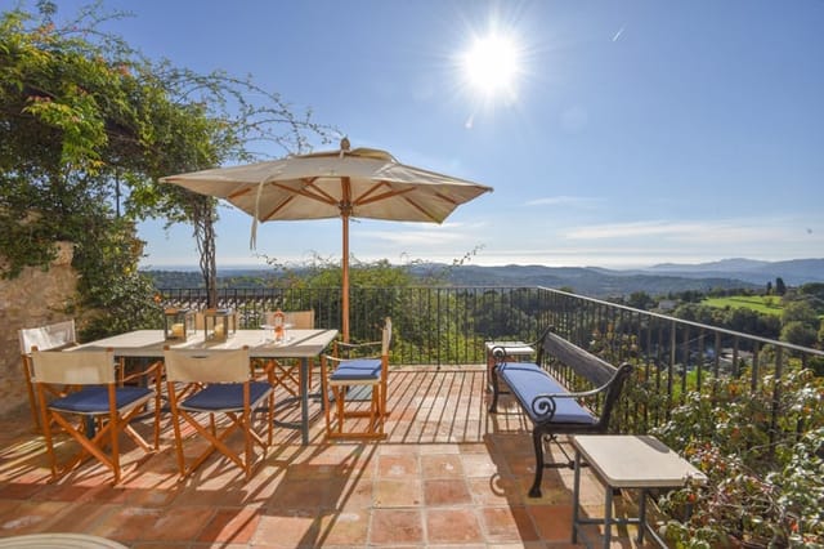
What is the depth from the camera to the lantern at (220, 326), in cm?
332.2
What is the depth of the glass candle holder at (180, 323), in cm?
327.7
